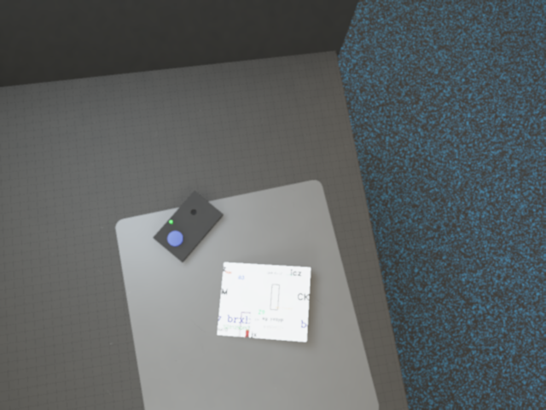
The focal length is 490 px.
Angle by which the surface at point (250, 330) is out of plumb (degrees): 80
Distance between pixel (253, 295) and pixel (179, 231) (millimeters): 194
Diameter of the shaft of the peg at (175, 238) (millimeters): 29
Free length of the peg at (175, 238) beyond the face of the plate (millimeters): 7
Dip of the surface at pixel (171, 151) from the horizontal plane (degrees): 0
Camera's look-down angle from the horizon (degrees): 76
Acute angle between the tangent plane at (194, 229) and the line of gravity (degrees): 90
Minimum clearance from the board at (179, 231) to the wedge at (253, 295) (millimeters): 63
